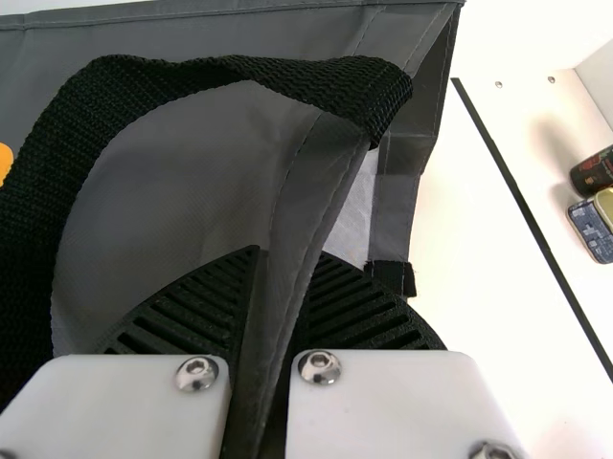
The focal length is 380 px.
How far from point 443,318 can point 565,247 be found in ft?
0.80

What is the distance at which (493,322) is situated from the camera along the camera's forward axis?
1.456 feet

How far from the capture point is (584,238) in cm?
53.2

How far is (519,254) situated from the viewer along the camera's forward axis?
0.49 meters

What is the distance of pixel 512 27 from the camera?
507mm

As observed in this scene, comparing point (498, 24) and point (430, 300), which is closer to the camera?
point (430, 300)

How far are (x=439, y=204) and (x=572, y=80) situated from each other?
0.45 meters

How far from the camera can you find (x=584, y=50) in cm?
64.9

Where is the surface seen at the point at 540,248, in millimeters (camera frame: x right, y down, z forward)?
(322, 34, 510)

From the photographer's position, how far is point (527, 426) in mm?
409

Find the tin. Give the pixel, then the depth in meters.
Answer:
[592, 232], 0.520 meters

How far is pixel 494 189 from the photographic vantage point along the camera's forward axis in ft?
1.71

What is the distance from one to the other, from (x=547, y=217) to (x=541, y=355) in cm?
19.9

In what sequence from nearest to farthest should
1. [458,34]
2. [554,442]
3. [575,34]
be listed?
[554,442]
[458,34]
[575,34]

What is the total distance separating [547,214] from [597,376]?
0.22 meters

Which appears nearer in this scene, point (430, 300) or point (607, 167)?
point (430, 300)

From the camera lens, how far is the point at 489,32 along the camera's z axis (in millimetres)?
501

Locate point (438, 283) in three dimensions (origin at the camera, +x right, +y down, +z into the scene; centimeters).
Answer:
(15.5, 7.1, 44.0)
